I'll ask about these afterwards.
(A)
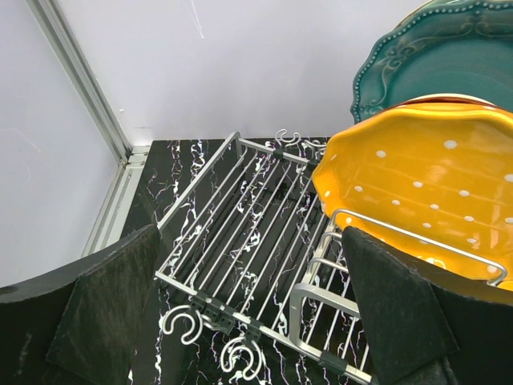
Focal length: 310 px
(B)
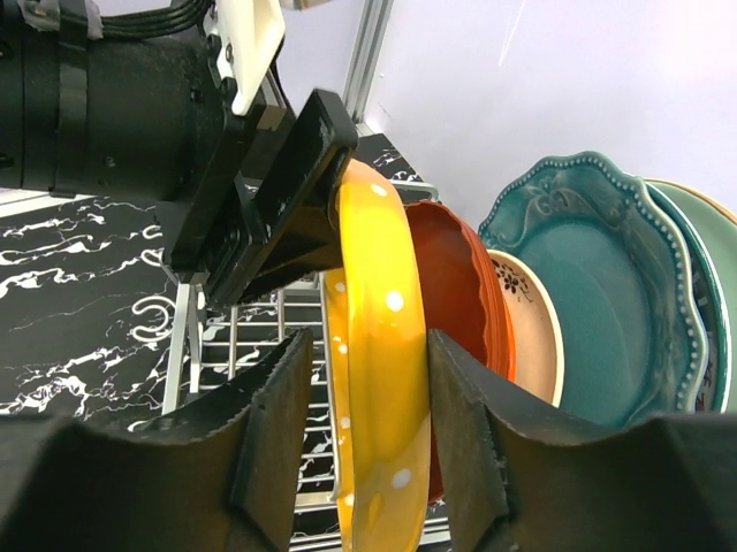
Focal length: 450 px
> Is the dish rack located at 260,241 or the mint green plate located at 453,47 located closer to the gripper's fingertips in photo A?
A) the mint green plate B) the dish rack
A) the mint green plate
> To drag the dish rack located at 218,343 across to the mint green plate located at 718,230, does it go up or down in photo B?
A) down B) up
B) up
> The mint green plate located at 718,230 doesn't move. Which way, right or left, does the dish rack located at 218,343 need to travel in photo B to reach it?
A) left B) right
B) right
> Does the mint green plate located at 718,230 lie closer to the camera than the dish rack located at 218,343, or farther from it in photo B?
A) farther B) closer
B) closer
